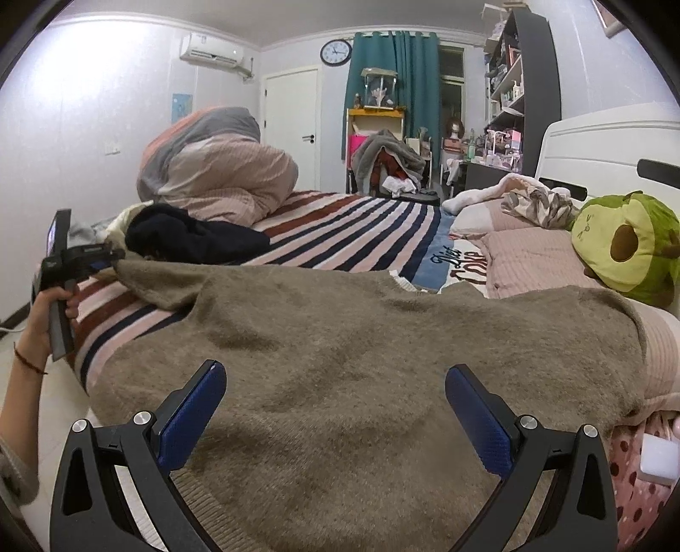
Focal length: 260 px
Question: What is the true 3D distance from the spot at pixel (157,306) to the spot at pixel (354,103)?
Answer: 122.3 in.

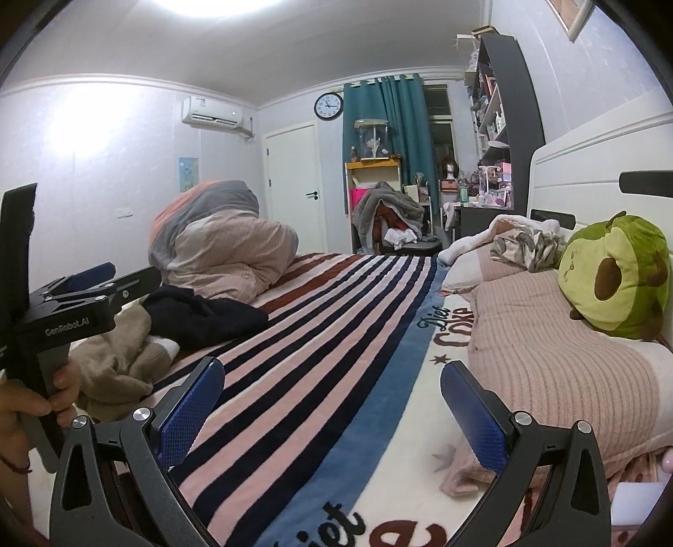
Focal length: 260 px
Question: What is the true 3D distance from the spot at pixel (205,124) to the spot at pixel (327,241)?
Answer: 91.7 in.

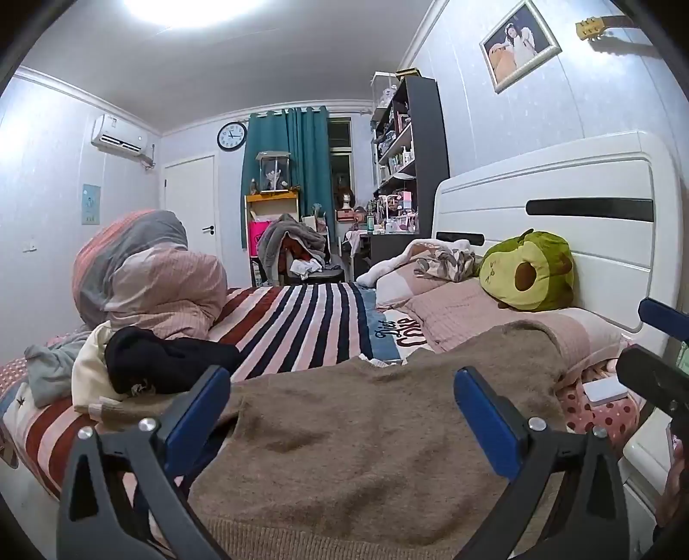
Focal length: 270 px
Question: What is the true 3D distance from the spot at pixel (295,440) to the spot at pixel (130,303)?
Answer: 27.3 in.

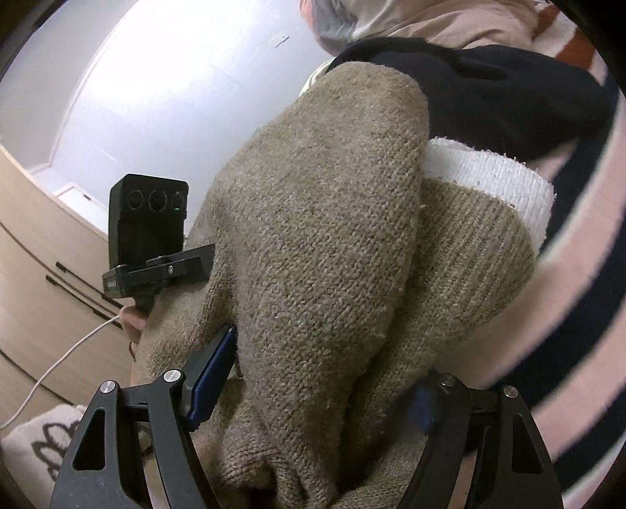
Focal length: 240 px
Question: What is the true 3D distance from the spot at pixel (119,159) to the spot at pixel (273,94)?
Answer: 61.8 in.

